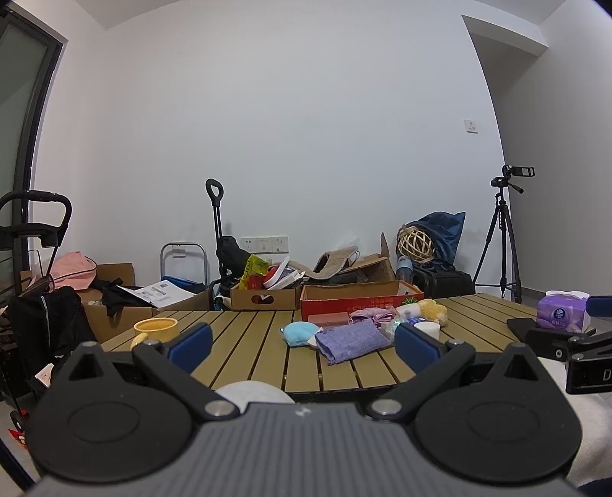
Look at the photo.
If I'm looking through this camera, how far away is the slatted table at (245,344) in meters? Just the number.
0.61
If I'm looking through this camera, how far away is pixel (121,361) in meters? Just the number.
0.08
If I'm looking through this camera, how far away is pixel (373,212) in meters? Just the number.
1.50
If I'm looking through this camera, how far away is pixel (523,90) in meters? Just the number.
1.90
